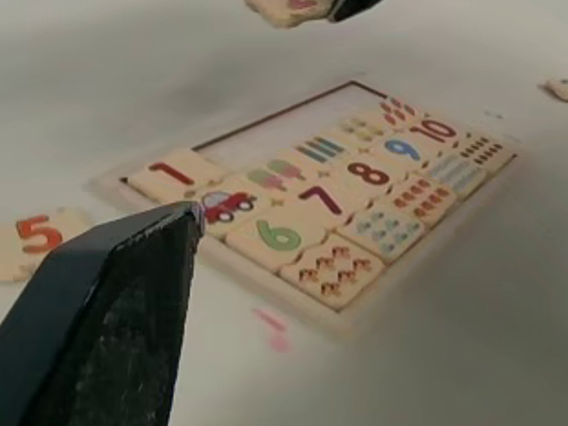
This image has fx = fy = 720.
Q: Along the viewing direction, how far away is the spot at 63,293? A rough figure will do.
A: Around 7 cm
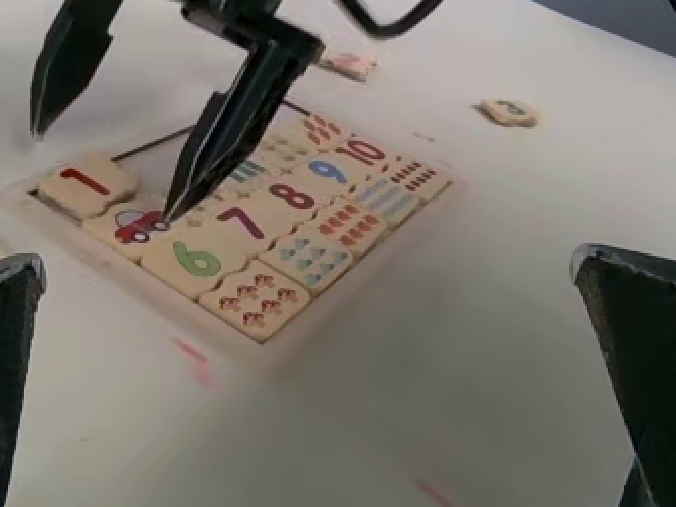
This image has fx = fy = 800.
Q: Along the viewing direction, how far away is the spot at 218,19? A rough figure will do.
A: Around 29 cm
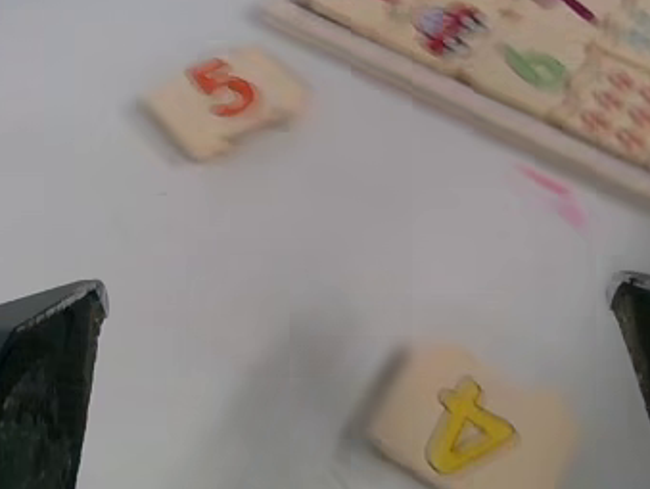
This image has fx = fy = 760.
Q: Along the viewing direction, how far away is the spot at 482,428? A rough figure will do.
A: Around 15 cm
